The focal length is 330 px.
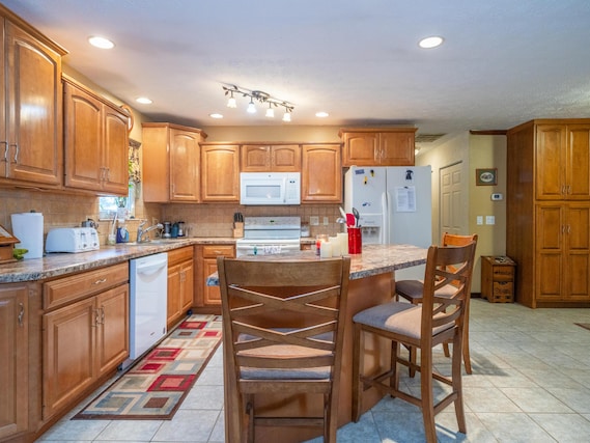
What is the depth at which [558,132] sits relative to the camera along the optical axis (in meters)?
3.98

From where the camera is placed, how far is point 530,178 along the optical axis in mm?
4060

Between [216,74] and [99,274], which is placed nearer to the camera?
[99,274]

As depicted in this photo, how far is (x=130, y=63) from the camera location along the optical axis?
2684mm

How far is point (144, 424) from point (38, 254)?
4.24 ft

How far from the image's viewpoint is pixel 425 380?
151 cm

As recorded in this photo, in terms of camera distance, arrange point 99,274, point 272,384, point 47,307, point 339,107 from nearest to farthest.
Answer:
point 272,384 < point 47,307 < point 99,274 < point 339,107

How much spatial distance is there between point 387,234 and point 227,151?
2.24 metres

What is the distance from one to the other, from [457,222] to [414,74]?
282cm

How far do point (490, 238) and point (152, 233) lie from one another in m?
4.61

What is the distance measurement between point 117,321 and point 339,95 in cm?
280

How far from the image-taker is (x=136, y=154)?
3889 millimetres

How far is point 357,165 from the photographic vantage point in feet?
13.5

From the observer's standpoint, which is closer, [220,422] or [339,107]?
[220,422]

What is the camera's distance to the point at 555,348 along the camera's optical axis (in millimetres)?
2831

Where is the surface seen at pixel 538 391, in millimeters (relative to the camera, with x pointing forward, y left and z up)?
(2114, -1585, -1105)

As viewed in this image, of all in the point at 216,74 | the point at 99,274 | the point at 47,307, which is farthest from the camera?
the point at 216,74

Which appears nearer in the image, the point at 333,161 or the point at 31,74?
the point at 31,74

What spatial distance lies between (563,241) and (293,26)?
4.09 meters

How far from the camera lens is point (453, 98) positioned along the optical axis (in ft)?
11.1

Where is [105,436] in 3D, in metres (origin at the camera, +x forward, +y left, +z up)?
(1.73, 0.99, -1.13)

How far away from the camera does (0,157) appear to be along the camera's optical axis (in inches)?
70.3

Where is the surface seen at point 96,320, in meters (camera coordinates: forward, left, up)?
(2.09, 1.25, -0.62)
